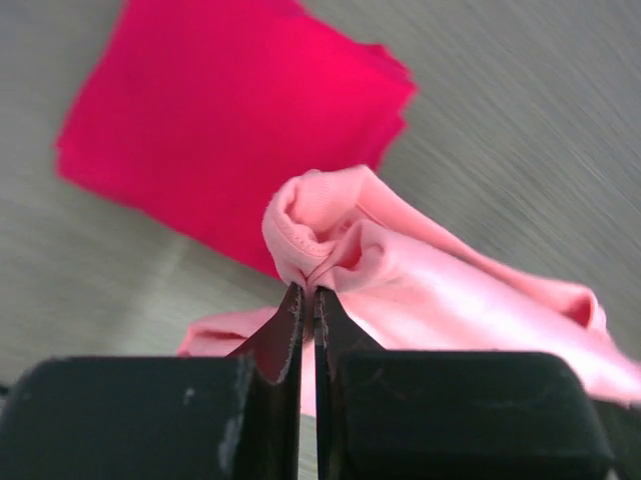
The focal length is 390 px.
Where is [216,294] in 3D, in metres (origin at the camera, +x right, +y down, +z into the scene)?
(-0.095, 0.047, 0.356)

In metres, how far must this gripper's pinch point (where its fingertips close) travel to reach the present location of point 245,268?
0.222

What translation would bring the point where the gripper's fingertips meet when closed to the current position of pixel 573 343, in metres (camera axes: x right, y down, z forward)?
(0.131, 0.033, 0.048)

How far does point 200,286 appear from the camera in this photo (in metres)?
0.350

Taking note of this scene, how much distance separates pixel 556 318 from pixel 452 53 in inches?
11.94

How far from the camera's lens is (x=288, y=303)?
120mm

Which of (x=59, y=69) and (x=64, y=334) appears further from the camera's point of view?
(x=64, y=334)

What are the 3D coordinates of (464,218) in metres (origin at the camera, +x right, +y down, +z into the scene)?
(0.157, -0.026, 0.432)

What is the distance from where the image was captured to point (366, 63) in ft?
1.098

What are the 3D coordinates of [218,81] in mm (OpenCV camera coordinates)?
(-80, -126, 305)

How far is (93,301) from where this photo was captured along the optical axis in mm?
323

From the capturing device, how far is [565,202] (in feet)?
1.565

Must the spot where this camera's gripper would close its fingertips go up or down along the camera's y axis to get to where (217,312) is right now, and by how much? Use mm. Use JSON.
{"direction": "down", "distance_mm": 46}

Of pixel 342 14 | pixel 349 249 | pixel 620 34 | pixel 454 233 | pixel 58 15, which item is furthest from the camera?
pixel 620 34

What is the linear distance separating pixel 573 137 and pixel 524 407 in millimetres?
537

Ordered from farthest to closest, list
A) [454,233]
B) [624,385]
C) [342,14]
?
1. [454,233]
2. [342,14]
3. [624,385]

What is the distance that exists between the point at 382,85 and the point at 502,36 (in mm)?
176

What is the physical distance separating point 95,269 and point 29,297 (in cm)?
5.2

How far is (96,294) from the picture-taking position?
1.061 ft

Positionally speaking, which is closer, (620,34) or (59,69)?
(59,69)

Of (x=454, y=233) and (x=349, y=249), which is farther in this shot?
(x=454, y=233)

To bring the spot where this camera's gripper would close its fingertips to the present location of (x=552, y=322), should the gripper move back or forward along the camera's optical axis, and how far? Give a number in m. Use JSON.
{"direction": "forward", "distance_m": 0.045}

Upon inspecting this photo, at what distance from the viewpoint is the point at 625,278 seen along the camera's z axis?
53.6cm

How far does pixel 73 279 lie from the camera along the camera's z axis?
1.037 ft

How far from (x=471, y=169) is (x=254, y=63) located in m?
0.252

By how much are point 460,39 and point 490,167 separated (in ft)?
0.448

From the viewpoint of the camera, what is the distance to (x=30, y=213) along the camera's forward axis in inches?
11.77
